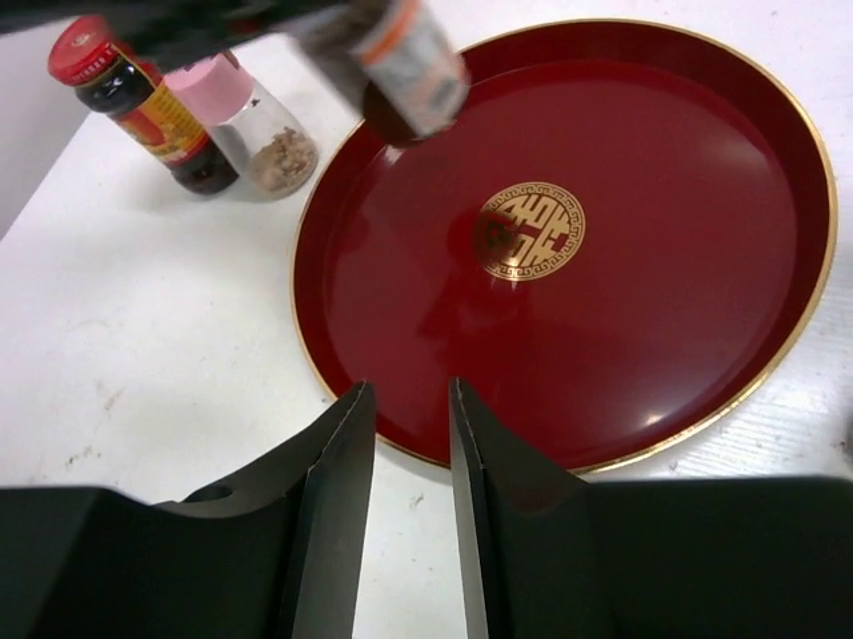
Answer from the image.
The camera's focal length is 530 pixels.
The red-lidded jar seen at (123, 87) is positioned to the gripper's left.
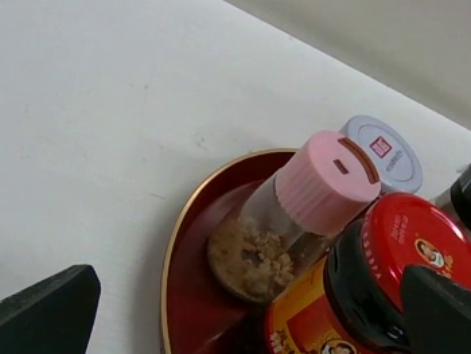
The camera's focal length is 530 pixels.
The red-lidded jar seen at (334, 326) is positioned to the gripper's right.
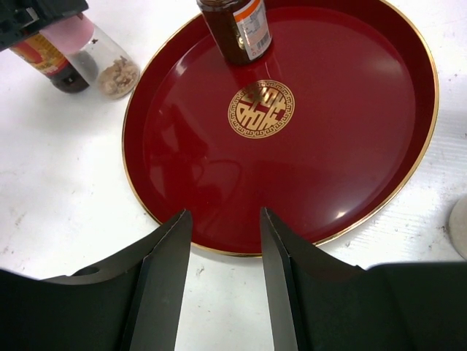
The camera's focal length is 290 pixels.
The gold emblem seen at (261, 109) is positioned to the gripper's right.
